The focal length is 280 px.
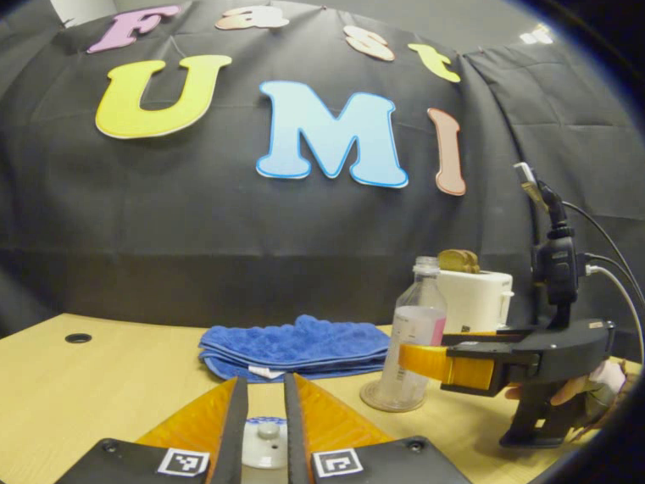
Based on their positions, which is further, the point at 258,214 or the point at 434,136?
the point at 434,136

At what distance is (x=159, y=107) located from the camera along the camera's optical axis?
49.3 centimetres

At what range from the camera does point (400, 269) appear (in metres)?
0.669

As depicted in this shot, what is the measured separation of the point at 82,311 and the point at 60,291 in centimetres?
8.3

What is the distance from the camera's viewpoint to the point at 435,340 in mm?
255

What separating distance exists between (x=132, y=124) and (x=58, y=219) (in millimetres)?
312

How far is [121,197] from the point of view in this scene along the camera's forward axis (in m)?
0.462

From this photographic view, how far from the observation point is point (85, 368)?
0.800ft

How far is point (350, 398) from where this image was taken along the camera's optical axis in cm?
29.8

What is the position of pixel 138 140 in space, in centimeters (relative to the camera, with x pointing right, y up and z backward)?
(-40.0, 27.8, -47.4)

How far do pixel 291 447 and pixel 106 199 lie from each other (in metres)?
0.626

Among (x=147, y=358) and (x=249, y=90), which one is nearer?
(x=147, y=358)

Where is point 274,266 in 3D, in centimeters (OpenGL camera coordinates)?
(-10.2, -5.9, -56.9)

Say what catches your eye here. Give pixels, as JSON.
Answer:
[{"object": "teapot lid", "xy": [265, 443]}]

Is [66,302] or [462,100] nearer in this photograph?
[66,302]

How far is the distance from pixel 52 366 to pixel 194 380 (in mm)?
238

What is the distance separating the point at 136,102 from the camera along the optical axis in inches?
18.33

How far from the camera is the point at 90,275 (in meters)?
0.434
